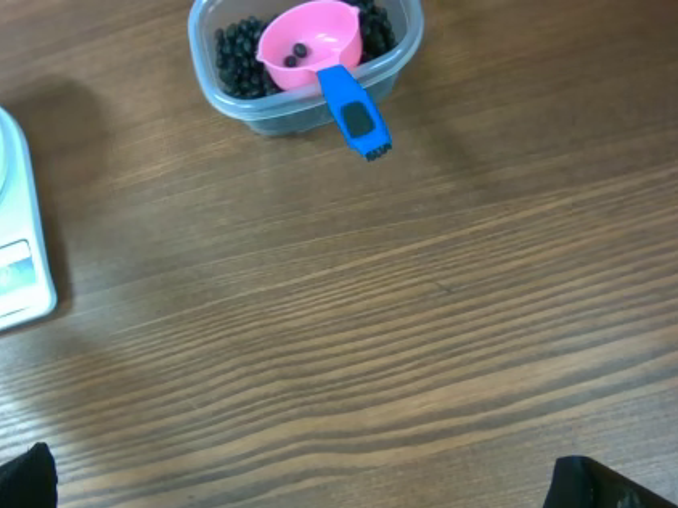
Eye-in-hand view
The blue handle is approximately 1.0 inches in width.
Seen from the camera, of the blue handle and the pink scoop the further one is the pink scoop.
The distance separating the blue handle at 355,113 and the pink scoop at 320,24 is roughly 4.6 inches.
